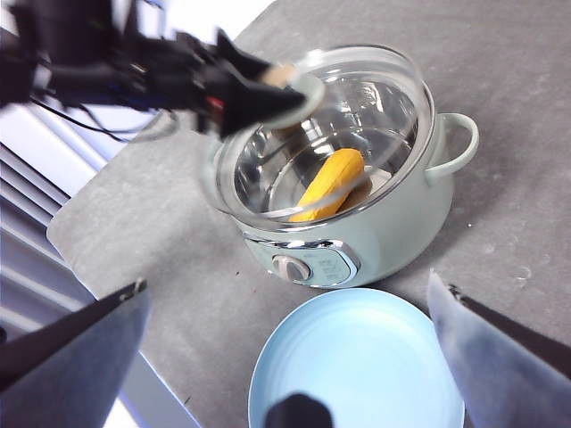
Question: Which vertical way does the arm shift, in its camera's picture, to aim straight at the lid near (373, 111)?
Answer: up

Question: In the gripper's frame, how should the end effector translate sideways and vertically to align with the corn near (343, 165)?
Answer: 2.3 inches to the right, 1.5 inches down

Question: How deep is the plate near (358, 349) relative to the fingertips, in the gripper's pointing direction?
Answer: 8.4 inches

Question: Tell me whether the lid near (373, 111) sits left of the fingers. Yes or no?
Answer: no

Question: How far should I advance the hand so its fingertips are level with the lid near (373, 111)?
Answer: 14.7 inches

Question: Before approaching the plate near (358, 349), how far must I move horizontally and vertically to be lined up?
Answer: 2.6 inches to the right, 8.0 inches down

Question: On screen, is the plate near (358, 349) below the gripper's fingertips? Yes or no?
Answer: yes

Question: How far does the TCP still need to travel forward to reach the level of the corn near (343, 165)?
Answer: 12.5 inches

